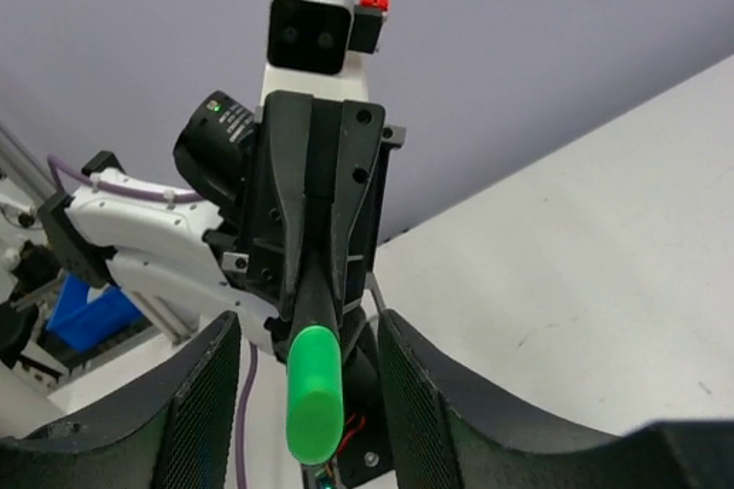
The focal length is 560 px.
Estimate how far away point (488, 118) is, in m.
0.76
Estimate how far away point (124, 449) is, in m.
0.06
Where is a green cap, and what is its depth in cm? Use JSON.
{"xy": [313, 360], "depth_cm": 16.4}
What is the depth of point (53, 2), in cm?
61.7
